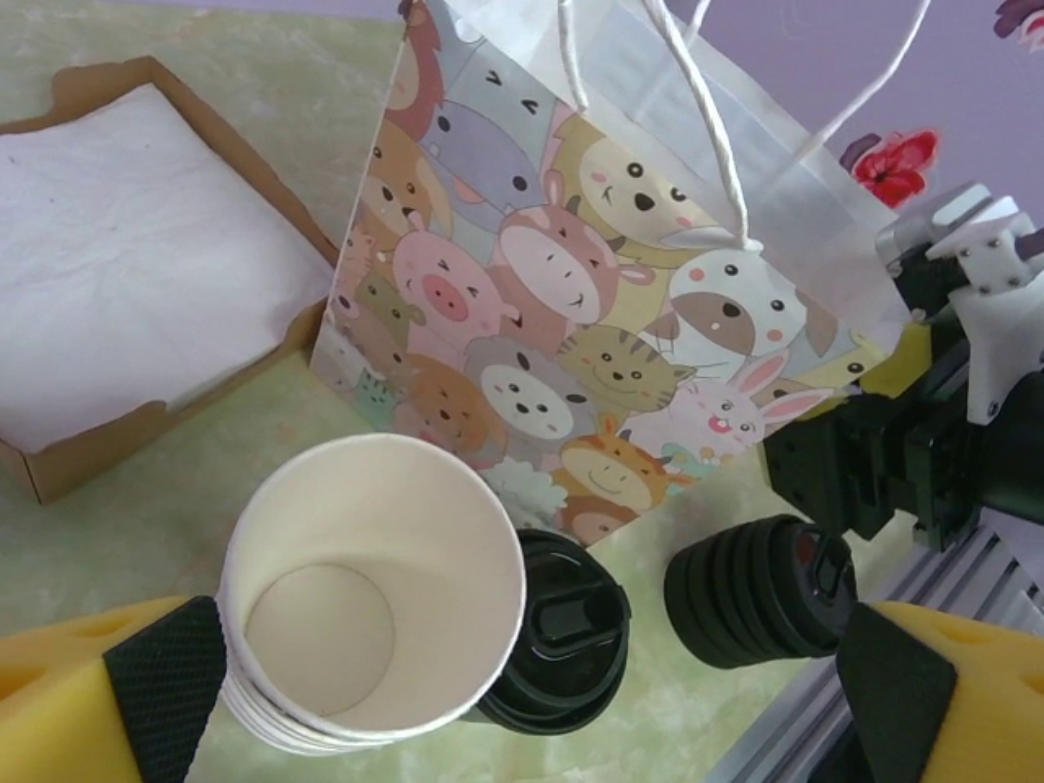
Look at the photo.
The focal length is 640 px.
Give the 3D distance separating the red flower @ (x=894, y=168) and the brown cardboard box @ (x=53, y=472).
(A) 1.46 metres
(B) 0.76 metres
B
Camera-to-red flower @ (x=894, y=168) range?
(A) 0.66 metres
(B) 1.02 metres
A
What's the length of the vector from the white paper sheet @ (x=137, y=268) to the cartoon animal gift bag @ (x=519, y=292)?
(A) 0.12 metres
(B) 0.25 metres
B
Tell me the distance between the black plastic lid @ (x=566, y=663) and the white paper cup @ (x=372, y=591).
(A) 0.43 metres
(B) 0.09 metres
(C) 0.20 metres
B
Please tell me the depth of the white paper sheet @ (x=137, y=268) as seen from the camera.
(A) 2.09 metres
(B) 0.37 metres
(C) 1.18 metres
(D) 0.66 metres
B
